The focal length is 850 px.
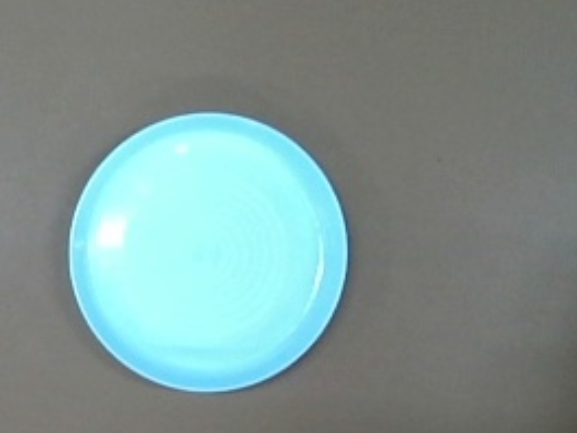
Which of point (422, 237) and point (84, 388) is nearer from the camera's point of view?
point (84, 388)

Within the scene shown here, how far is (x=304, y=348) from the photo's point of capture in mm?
568

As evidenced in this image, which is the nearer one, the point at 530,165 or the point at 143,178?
the point at 143,178

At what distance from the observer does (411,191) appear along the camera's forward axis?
1.987ft

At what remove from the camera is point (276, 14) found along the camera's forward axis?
23.85 inches

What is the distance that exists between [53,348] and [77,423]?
54 millimetres

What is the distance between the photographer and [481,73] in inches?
24.37

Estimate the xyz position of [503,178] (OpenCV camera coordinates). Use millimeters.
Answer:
(144, -23, 614)

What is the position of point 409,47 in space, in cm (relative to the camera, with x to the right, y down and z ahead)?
(7.9, -11.2, 61.5)

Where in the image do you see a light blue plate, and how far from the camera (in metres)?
[206,254], 0.579 metres

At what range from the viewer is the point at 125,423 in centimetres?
56.5

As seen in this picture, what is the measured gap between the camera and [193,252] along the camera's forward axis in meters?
0.578

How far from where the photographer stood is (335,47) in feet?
1.996

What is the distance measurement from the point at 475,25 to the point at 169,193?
0.237m

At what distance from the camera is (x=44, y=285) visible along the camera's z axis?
568 mm

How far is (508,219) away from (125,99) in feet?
0.900

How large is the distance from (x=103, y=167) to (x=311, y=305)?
0.547 ft
